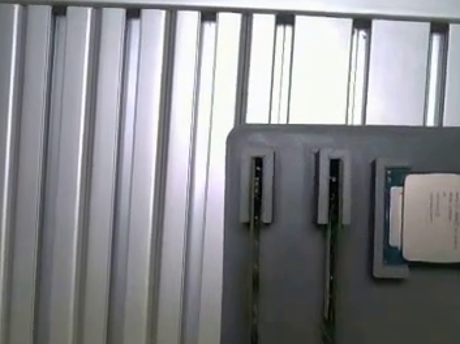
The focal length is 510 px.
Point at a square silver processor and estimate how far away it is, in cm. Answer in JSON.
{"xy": [443, 205], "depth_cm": 24.0}
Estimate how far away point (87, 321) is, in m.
0.272
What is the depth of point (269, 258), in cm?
25.8
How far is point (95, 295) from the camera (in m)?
0.272
